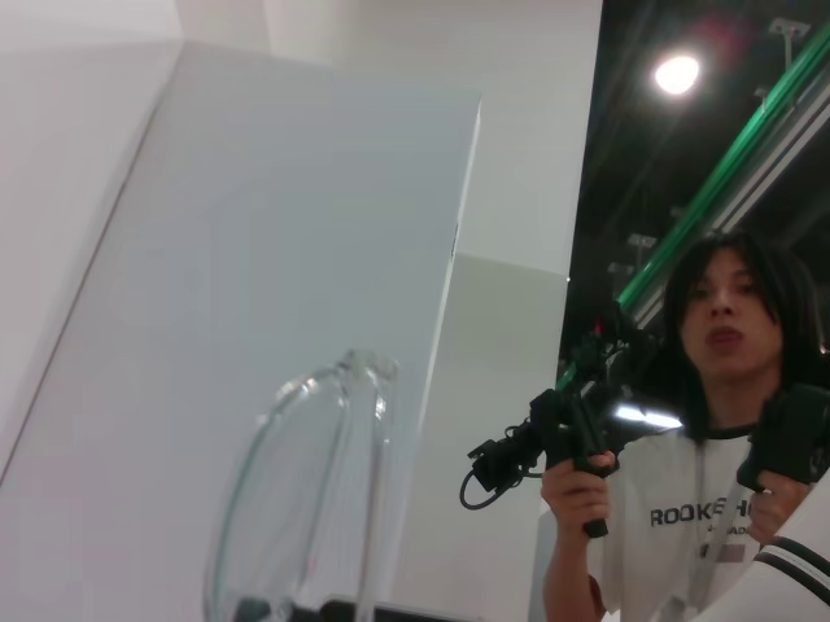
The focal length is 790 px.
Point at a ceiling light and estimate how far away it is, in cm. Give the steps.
Location: (676, 77)
Edge pixels: (666, 61), (690, 86)
Size in the image = sqrt((690 - 666)^2 + (86 - 61)^2) = 35 px
Physical size: about 15.1 cm
Distance = focal length * physical size / size in the image = 790 * 15.1 / 35 = 340.8 cm
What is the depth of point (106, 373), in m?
0.844
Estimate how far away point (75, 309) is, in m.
0.868
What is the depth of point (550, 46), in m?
2.372
